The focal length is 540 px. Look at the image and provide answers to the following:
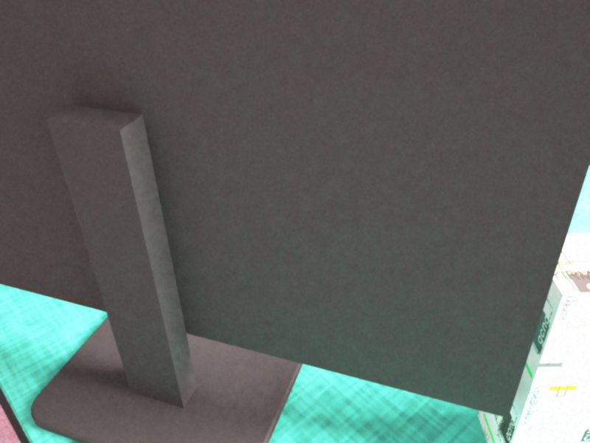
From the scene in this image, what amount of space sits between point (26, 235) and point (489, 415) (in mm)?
422

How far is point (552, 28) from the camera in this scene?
243 millimetres

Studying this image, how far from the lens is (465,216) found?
31.0cm

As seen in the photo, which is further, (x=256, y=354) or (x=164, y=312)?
(x=256, y=354)

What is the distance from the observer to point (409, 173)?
307mm

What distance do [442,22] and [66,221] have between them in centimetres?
32.6

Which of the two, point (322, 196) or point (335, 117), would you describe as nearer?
point (335, 117)

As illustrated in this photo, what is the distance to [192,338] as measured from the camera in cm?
55.1

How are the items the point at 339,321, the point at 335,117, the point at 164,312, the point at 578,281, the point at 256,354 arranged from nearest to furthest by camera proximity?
the point at 335,117, the point at 578,281, the point at 339,321, the point at 164,312, the point at 256,354

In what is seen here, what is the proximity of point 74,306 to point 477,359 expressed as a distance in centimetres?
44.4

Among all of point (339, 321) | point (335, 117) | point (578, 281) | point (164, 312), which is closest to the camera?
point (335, 117)

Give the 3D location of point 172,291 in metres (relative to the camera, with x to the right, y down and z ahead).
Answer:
(-0.097, 0.055, 0.425)

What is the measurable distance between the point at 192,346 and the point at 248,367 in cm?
6.5

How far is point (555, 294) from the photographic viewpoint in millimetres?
327

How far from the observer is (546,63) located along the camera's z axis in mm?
252

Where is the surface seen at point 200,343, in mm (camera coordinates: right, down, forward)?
(-96, 123, 544)

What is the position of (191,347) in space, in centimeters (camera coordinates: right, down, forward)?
(-10.4, 12.6, 54.1)

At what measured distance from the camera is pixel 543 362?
351mm

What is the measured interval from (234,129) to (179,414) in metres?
0.277

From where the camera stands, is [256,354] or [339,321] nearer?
[339,321]

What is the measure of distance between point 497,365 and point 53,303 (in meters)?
0.482

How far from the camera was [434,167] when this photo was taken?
11.80 inches

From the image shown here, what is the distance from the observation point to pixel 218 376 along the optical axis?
1.671 feet
